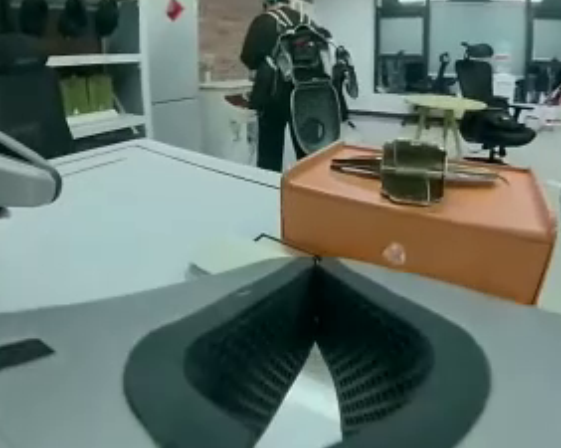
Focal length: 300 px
3D dist the point at (x=420, y=78) to the point at (x=388, y=227): 4.91 metres
camera distance difference the point at (x=80, y=271) vs the case at (x=420, y=224): 0.06 metres
which farther the point at (x=388, y=227) or the point at (x=420, y=78): The point at (x=420, y=78)
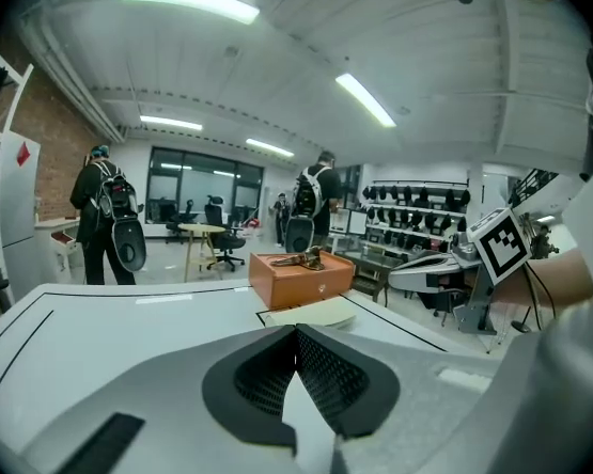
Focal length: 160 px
3D dist the point at (x=158, y=235) to the case at (x=301, y=277): 4.86 metres
which farther the point at (x=192, y=115) or the case at (x=301, y=277): The point at (x=192, y=115)
